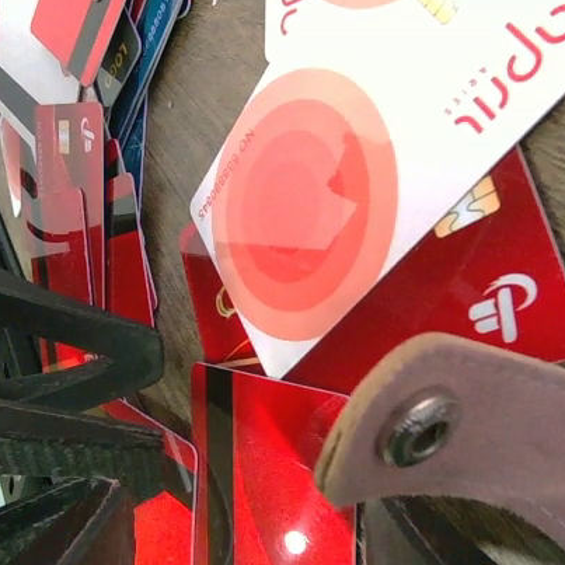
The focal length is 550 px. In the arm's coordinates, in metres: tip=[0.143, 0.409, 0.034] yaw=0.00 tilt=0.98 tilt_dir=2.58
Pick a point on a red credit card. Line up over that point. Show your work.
Red credit card: pixel (77, 13)
Going straight down, the gripper lands at: (329, 494)
Offset right in the picture ~ -0.084 m
Offset up in the picture ~ 0.127 m
Picture right, in the arm's axes = (cos(yaw), sin(yaw)) = (cos(0.00), sin(0.00)) = (1.000, 0.000)
Picture up, in the arm's axes = (-sin(yaw), cos(yaw)) = (0.000, 1.000)
Move = offset right * picture right + offset up * picture up = -0.084 * (1.000, 0.000) + 0.127 * (0.000, 1.000) = (-0.084, 0.127) m
Target = tip + move = (0.143, 0.409) + (-0.084, 0.127) = (0.059, 0.536) m
Length of the move = sqrt((-0.084)**2 + 0.127**2) = 0.152 m
Lined up to begin with (within 0.02 m)? 0.152 >= 0.02, so no
